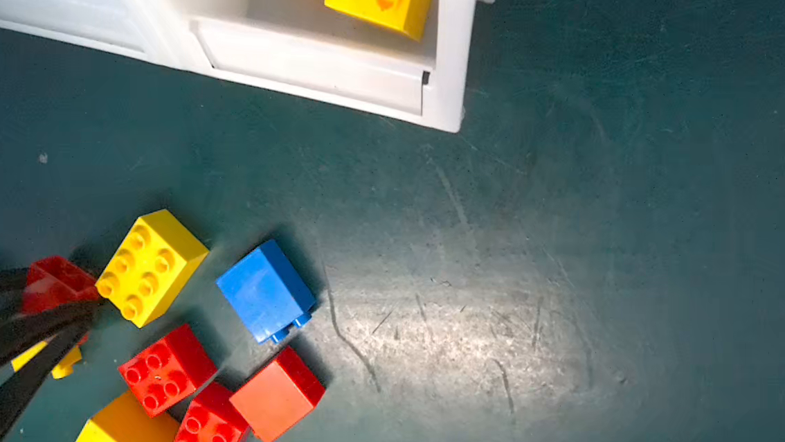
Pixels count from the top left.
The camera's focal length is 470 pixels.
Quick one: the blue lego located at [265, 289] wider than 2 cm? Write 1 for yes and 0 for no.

1

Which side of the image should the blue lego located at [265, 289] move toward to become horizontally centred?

right

